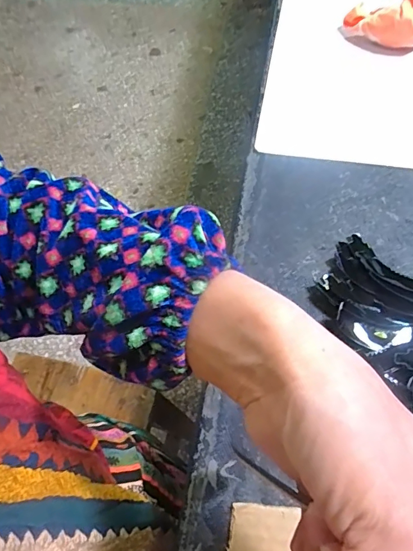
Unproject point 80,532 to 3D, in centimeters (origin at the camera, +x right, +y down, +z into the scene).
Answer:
(-8.9, 18.2, 30.3)

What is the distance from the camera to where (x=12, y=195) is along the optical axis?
0.783 ft

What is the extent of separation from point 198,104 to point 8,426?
4.845 ft

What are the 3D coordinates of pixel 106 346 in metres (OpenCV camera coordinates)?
(-0.045, 0.032, 0.195)

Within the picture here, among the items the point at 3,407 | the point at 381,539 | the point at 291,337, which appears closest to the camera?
the point at 381,539

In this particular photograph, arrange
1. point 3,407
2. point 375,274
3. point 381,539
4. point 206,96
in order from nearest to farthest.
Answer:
point 381,539, point 3,407, point 375,274, point 206,96

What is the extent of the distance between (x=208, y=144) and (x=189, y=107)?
0.675ft

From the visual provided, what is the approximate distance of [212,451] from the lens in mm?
320

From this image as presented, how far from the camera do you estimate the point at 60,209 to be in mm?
232

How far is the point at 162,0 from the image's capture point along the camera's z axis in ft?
6.006

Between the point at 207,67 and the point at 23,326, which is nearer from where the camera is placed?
the point at 23,326

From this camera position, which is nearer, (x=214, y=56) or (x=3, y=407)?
(x=3, y=407)

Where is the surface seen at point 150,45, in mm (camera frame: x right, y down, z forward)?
(-215, -885, 1708)

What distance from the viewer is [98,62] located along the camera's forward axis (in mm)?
1696

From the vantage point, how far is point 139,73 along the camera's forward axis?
1650 millimetres

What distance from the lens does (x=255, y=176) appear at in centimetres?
42.4

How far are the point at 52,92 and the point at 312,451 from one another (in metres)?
1.793

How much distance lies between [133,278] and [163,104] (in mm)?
1539

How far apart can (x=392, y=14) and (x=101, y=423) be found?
0.547 metres

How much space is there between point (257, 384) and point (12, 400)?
0.607ft

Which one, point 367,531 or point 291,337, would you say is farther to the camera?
point 291,337

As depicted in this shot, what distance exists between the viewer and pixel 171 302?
0.182 metres

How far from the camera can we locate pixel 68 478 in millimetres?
313
